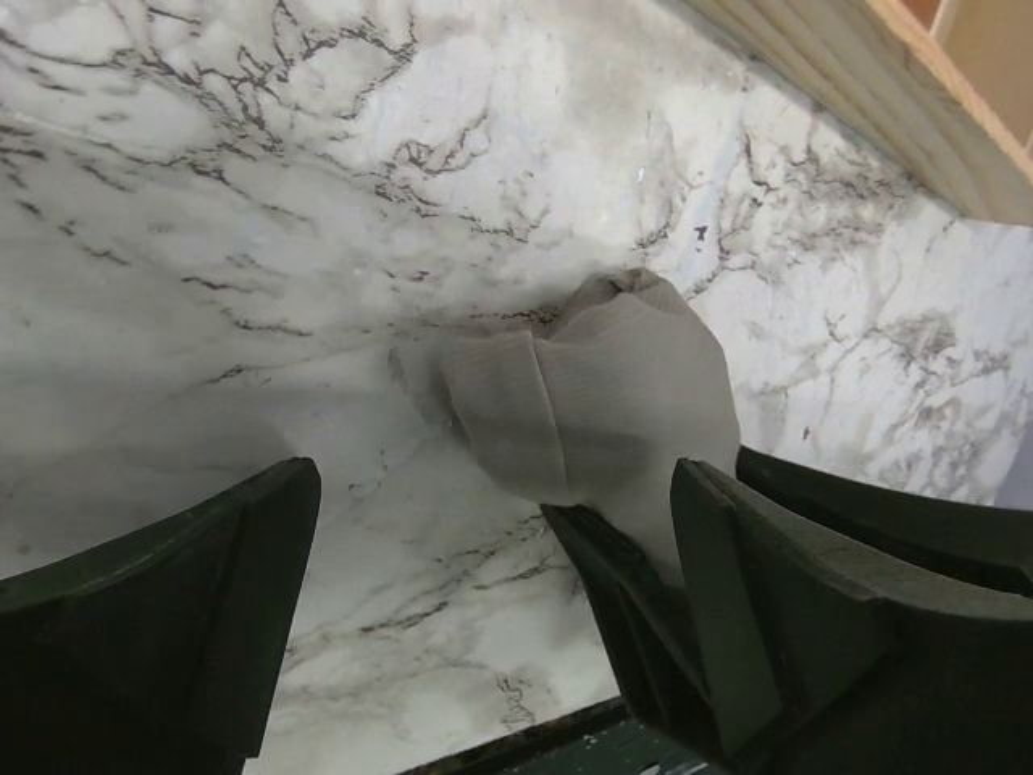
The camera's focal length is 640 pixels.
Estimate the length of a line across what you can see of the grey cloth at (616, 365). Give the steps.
Real span ≈ 7.2 cm
Edge pixels: (540, 501), (664, 282)
Span in the image = sqrt((664 - 540)^2 + (501 - 282)^2) = 252 px
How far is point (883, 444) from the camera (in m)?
0.39
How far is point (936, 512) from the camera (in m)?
0.17
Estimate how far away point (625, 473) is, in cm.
17.4
